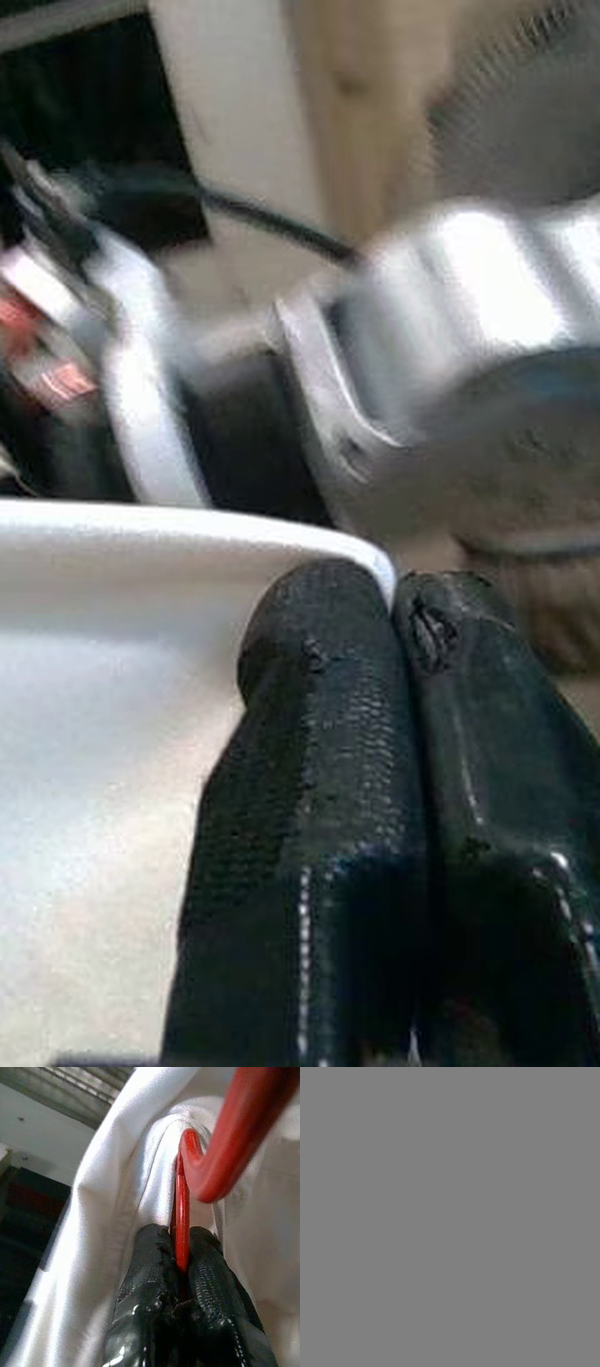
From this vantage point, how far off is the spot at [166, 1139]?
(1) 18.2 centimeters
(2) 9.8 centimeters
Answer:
(2)
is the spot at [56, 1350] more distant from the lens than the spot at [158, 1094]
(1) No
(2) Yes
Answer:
(1)
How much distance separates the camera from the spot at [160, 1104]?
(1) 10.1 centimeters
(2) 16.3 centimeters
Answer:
(1)
